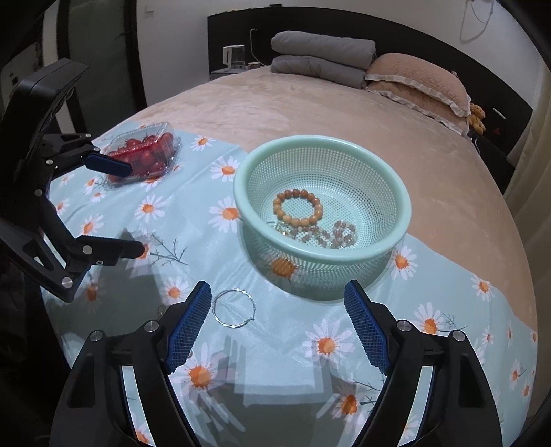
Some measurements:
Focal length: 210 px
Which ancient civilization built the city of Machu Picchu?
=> Machu Picchu was built by the Inca.
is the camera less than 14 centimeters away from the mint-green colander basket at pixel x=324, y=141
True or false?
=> false
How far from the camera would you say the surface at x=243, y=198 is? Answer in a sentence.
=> It's about 21 centimeters away.
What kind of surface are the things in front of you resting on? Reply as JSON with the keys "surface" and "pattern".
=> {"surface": "cloth spread over a bed", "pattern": "daisies on a pale blue-green background"}
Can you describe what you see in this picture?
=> A pale green basket holding a beaded bracelet and other small items sits on a daisy-print cloth on a bed, with a bangle, a clear container of red items, pillows and black gripper parts also in view.
